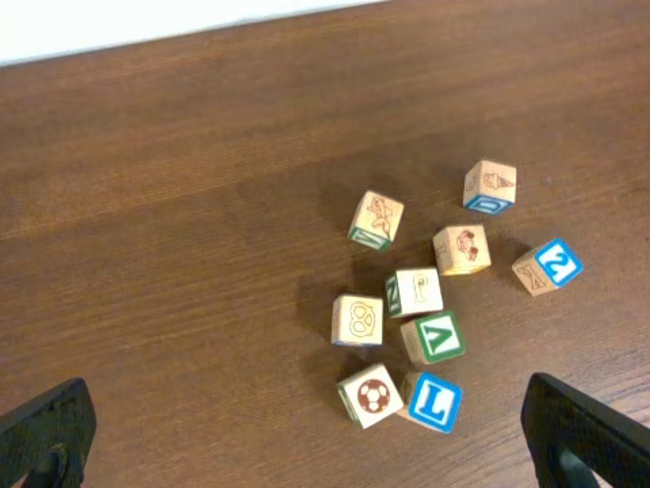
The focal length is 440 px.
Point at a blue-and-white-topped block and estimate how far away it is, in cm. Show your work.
Pixel: (432, 397)
Endpoints: (420, 423), (438, 379)
Apparent size = √((438 - 420)² + (423 - 379)²) = 48 px
True size ≈ 3.0 cm
Distance from the camera = focal length · true size / apparent size = 440 · 3.0 / 48 = 27.5 cm
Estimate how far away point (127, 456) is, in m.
0.282
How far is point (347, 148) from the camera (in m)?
0.371
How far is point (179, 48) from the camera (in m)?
0.380
